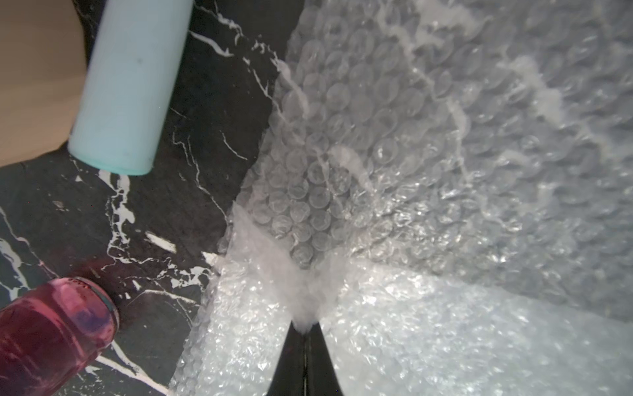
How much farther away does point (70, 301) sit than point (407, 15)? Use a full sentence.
Seen from the camera, point (70, 301) lies further off than point (407, 15) by about 0.045 metres.
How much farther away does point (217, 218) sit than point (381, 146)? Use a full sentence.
Seen from the camera, point (217, 218) lies further off than point (381, 146) by about 0.024 metres.
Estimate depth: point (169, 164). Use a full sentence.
The range from the camera to point (169, 164) is 0.115 metres.
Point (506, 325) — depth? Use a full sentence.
Point (506, 325) sits 0.102 metres from the camera.
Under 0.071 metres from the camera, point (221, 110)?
No
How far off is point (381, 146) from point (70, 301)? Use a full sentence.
The direct distance between point (70, 301) and point (381, 146) works out to 0.188 metres.
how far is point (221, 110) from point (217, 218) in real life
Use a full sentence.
A string stretched from point (217, 218) to point (221, 110) would measure 0.052 metres.
